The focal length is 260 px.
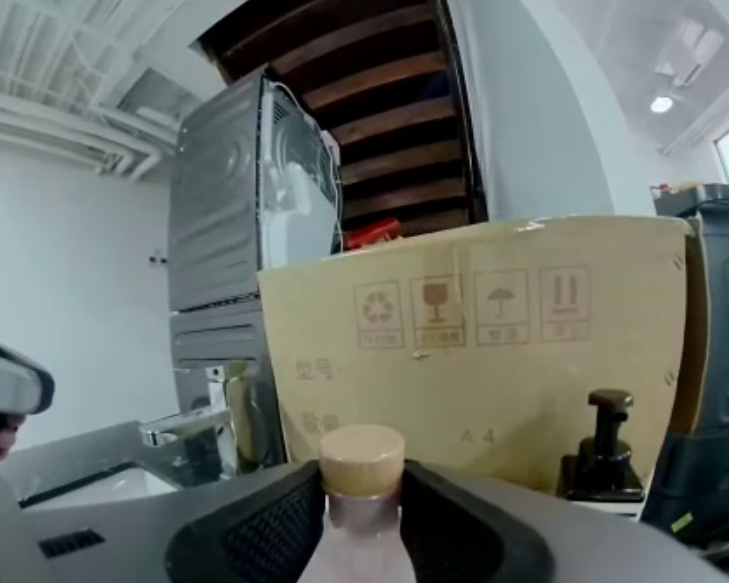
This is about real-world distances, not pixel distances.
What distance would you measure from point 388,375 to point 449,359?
0.067 meters

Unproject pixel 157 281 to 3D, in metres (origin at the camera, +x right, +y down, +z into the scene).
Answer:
(-1.791, -0.136, 1.947)

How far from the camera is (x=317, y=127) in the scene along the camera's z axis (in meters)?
1.068

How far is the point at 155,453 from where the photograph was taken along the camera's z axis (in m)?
0.356

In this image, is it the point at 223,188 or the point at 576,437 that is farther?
the point at 223,188

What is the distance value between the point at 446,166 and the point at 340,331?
1794mm

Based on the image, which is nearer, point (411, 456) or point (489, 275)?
point (489, 275)

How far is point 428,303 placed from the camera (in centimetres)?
25.0

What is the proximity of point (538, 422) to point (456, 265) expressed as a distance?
0.592 ft

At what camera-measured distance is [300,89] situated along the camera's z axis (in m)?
1.437

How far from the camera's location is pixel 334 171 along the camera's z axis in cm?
116.2

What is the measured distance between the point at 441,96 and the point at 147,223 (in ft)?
8.076

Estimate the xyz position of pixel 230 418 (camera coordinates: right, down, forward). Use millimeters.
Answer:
(-178, 163, 297)

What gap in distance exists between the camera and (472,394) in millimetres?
239

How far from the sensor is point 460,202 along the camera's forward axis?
76.38 inches

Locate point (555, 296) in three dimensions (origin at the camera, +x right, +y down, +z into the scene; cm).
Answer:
(17.6, 0.1, 21.1)

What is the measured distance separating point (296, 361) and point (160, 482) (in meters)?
0.312

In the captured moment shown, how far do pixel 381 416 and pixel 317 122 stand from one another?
1.224 metres

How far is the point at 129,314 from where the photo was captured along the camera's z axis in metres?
1.685

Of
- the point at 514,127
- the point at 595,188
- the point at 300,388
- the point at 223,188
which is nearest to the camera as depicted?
the point at 300,388

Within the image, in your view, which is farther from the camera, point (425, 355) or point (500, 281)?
point (425, 355)

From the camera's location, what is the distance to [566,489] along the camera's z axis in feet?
0.467

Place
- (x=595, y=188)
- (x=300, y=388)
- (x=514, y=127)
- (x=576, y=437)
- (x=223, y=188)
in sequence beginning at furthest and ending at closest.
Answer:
(x=514, y=127) > (x=223, y=188) > (x=595, y=188) > (x=300, y=388) > (x=576, y=437)
